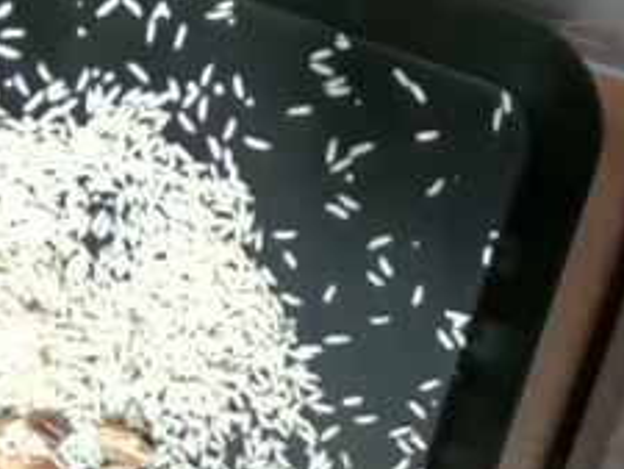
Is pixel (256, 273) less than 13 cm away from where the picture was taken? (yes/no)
no
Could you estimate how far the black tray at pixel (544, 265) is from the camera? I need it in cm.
23.2 cm
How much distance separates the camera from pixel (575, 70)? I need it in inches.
8.3 in
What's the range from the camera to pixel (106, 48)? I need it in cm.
24.8 cm
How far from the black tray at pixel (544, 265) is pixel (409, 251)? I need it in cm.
3.8 cm
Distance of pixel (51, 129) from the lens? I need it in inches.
9.8 in
